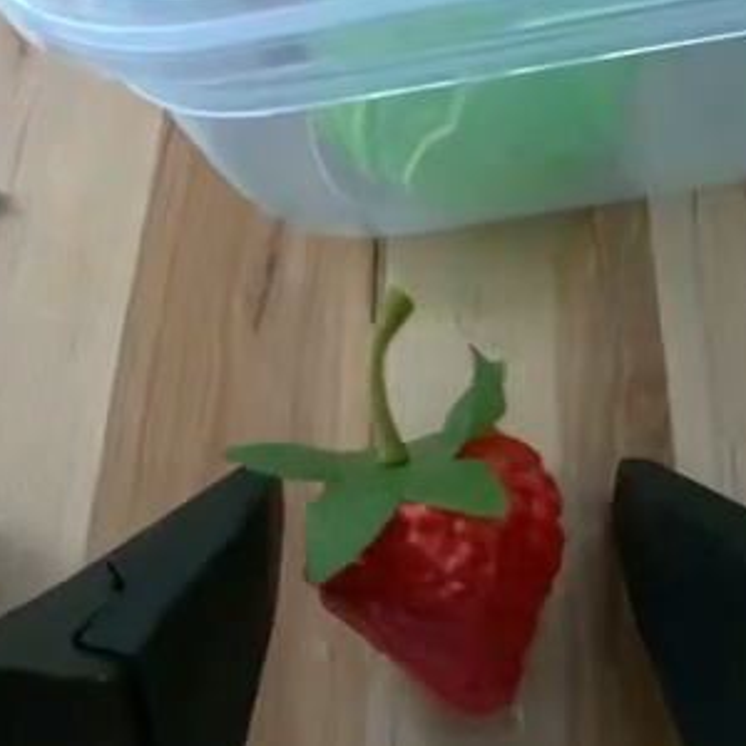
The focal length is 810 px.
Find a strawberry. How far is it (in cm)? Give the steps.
Pixel: (431, 518)
Endpoints: (334, 612), (511, 437)
Span in pixels = sqrt((511 - 334)**2 + (612 - 437)**2) = 249 px
True span ~ 3.0 cm
Depth = focal length * true span / span in pixels = 810 * 3.0 / 249 = 9.8 cm
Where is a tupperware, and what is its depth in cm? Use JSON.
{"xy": [580, 55], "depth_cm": 8.4}
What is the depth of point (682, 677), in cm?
8.8
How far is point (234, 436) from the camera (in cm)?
12.5
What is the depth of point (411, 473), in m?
0.10
